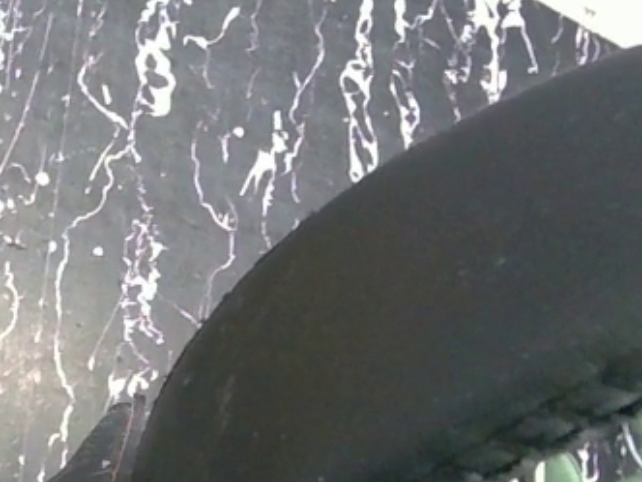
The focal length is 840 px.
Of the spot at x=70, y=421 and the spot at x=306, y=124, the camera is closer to the spot at x=70, y=421.
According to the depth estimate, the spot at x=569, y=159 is 6.6 cm from the camera.
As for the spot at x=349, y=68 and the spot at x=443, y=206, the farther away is the spot at x=349, y=68.
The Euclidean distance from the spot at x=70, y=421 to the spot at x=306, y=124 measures 25.1 cm.
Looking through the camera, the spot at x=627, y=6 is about 83.5 cm away.
